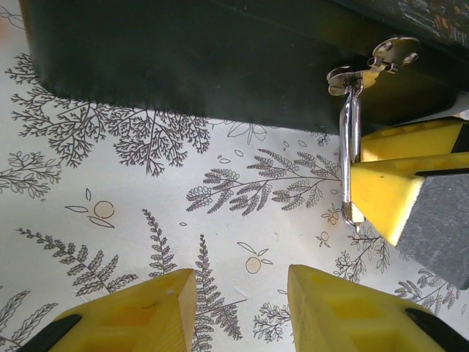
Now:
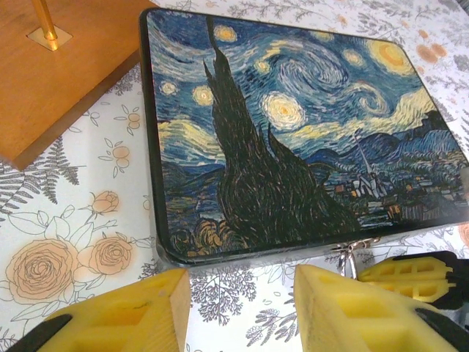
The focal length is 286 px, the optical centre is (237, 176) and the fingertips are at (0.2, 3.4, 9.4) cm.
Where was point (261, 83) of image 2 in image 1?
out of view
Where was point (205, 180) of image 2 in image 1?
out of view
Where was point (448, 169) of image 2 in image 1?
out of view
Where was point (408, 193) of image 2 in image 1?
[457, 15]
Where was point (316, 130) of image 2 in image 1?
out of view
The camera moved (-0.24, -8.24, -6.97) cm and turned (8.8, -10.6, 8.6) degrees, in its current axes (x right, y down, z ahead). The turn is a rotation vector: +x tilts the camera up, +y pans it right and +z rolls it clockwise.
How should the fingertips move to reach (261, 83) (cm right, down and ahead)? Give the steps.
Match in image 1: out of view, so can't triangulate
Depth ≈ 19.5 cm
Right of the camera = (x - centre x) · depth / focal length = (261 - 237) · 19.5 / 286 = 1.6 cm
Down from the camera = (y - centre y) · depth / focal length = (83 - 176) · 19.5 / 286 = -6.3 cm
From the fingertips = (right, down, depth) - fingertips = (1.6, -6.3, 19.5) - (0.2, 3.4, 9.4) = (1.4, -9.7, 10.1) cm
Between the fingers? no
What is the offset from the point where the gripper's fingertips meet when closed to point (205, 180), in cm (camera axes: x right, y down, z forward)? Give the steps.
Match in image 1: out of view, so can't triangulate
Depth ≈ 15.2 cm
Right of the camera = (x - centre x) · depth / focal length = (205 - 237) · 15.2 / 286 = -1.7 cm
Down from the camera = (y - centre y) · depth / focal length = (180 - 176) · 15.2 / 286 = 0.2 cm
From the fingertips = (right, down, depth) - fingertips = (-1.7, 0.2, 15.2) - (0.2, 3.4, 9.4) = (-1.9, -3.2, 5.8) cm
Between the fingers? no
